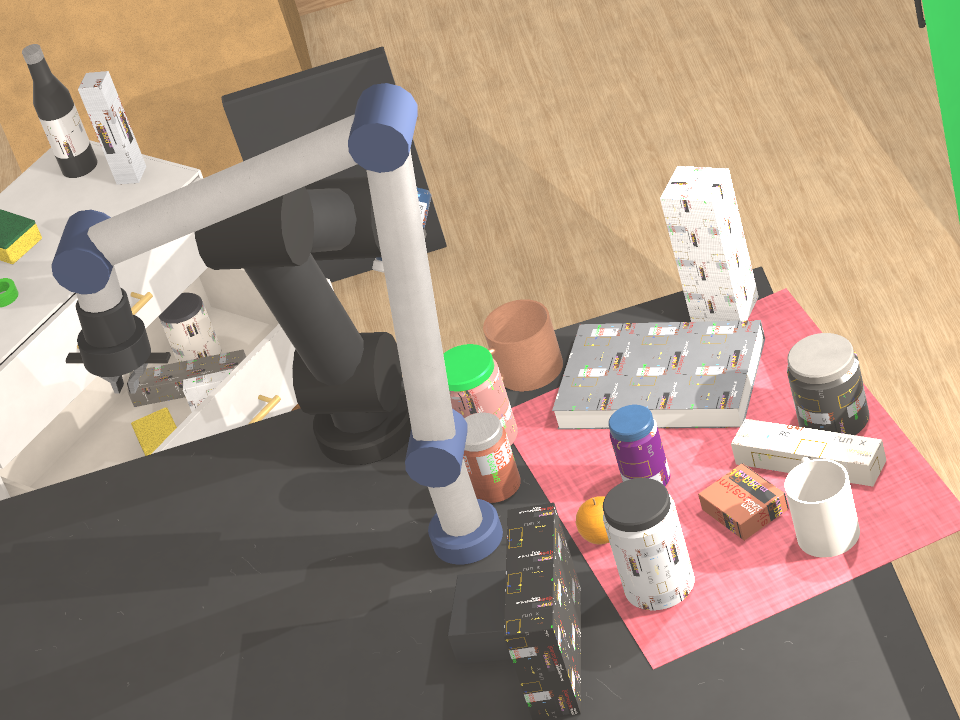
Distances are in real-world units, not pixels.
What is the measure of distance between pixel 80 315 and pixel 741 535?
0.844 m

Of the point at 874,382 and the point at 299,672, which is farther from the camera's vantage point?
the point at 874,382

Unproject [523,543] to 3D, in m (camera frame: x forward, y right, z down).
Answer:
(3.296, 0.051, 0.216)

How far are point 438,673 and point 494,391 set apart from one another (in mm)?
405

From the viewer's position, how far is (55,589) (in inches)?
144.21

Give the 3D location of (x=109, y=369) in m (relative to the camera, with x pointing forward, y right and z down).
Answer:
(3.361, -0.446, 0.011)

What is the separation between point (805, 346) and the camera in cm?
348.7

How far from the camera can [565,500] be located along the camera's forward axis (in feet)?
11.658

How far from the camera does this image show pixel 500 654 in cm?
336.2

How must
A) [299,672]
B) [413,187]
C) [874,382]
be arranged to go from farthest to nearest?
[874,382] > [299,672] > [413,187]

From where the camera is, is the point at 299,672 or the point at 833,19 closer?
the point at 299,672

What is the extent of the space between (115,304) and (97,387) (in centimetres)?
113.3

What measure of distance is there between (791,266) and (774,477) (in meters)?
1.609

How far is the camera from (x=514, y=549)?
329.2 centimetres

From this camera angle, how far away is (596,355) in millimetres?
3700

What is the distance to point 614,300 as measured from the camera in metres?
5.107

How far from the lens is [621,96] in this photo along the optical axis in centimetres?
558.8
